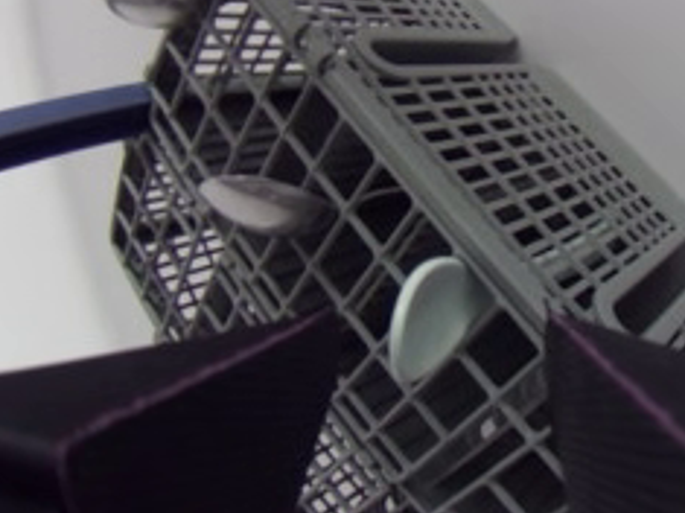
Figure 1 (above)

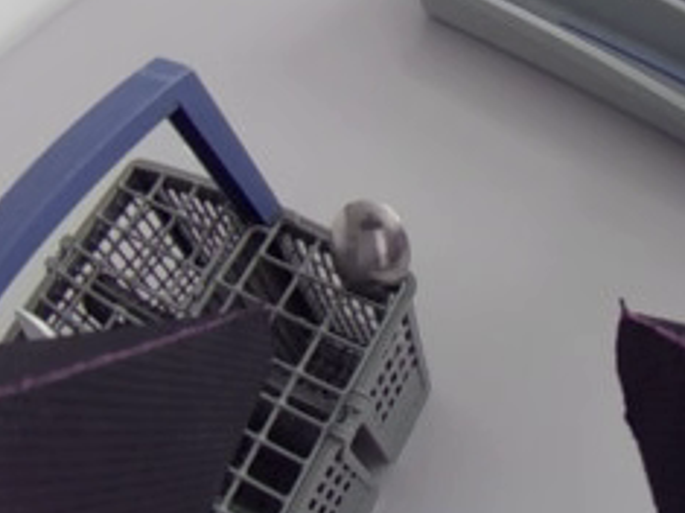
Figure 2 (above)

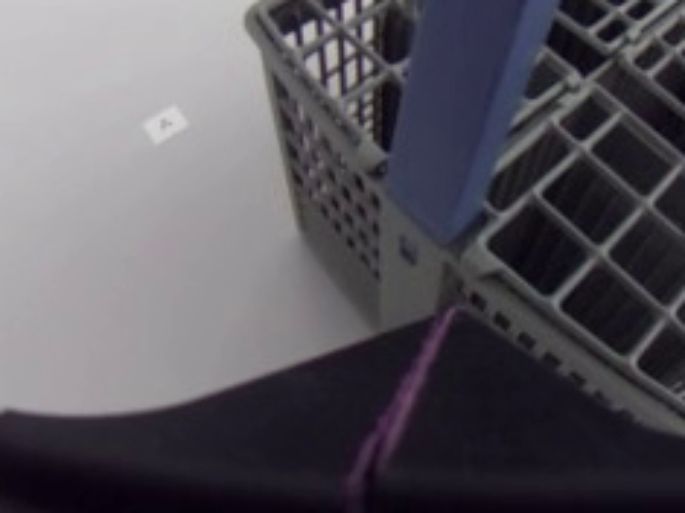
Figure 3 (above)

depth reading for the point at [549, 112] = 0.147 metres
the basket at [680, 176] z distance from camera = 0.139 metres
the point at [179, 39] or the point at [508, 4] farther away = The point at [179, 39]
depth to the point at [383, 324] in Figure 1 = 0.168 metres
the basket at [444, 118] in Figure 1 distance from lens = 0.174 metres
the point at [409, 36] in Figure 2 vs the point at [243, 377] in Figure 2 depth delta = 0.368 metres
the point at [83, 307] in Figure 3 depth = 0.258 metres
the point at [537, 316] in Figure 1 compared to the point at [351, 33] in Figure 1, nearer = The point at [537, 316] in Figure 1
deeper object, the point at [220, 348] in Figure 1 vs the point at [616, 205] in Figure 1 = The point at [616, 205] in Figure 1
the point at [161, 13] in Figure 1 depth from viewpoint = 0.183 metres
